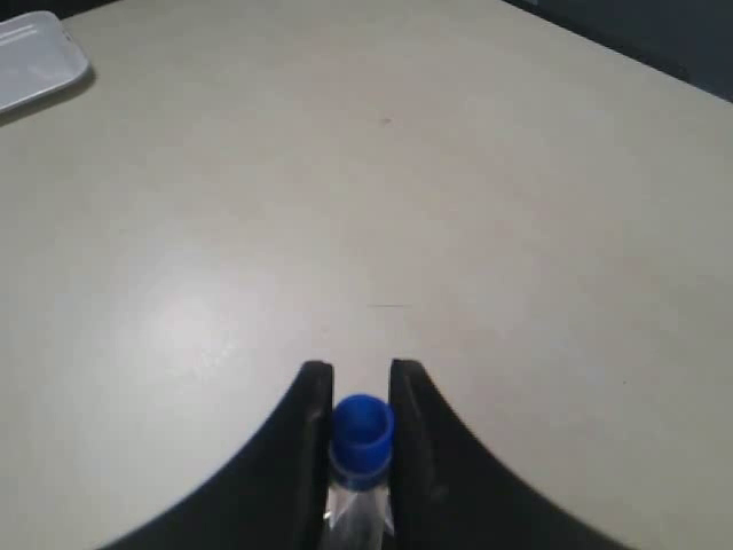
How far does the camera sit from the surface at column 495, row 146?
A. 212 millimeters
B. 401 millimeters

B

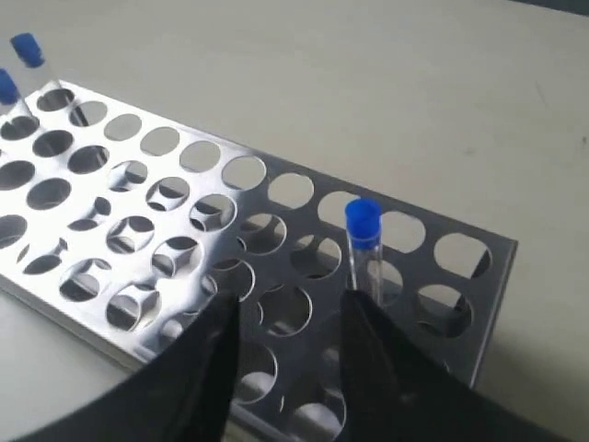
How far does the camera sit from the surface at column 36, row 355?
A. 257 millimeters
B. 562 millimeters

A

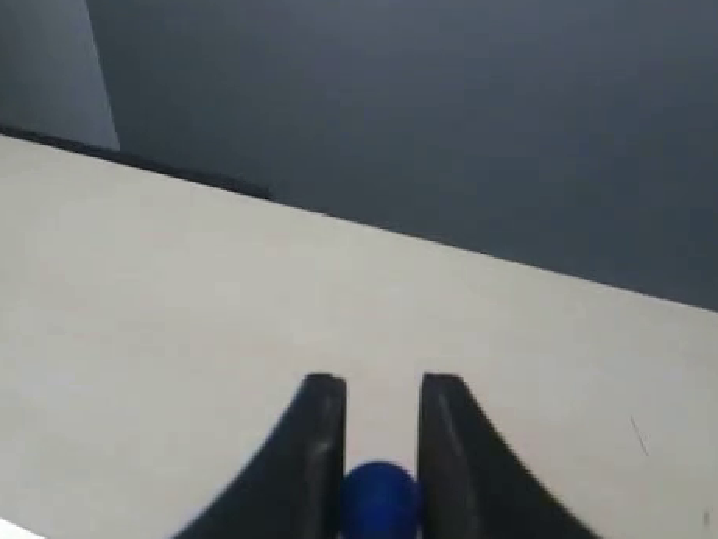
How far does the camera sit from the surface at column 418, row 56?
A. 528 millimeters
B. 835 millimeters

B

